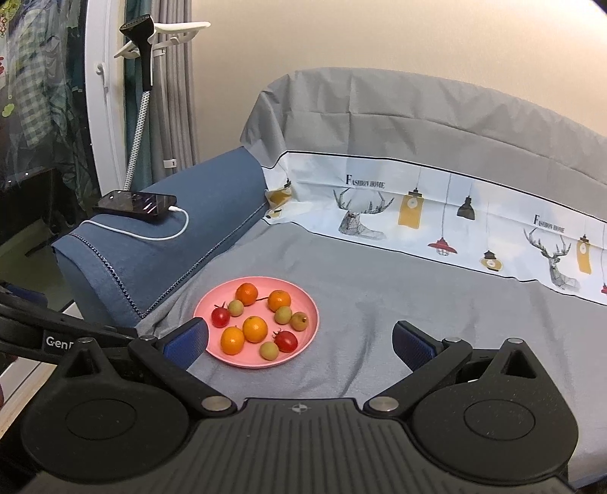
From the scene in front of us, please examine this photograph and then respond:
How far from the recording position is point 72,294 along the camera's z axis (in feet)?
1.201

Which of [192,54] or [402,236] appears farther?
[192,54]

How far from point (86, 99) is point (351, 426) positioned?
4.356 feet

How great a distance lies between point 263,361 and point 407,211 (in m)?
0.584

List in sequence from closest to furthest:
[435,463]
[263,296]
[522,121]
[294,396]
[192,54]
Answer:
1. [435,463]
2. [294,396]
3. [263,296]
4. [522,121]
5. [192,54]

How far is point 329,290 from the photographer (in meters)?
0.538

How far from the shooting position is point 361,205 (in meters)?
0.778

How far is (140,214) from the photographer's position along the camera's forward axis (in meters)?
0.416

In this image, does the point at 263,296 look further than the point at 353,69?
No

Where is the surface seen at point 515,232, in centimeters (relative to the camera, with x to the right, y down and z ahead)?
(62.8, -6.7, 66.1)

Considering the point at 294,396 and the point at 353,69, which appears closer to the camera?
the point at 294,396

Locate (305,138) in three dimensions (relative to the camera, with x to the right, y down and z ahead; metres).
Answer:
(0.012, -0.339, 0.776)

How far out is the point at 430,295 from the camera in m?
0.524

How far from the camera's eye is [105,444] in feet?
0.118

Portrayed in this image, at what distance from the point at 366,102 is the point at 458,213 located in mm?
410

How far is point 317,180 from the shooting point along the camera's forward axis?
0.821m

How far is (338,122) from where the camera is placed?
29.33 inches

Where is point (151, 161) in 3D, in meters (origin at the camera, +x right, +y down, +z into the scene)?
(-0.552, -0.344, 0.897)

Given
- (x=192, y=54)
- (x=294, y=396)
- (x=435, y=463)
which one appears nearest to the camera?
(x=435, y=463)

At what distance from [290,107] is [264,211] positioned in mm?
324

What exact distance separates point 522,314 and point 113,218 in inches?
31.88

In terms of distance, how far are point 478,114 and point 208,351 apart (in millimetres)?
863

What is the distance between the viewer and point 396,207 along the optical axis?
2.514ft
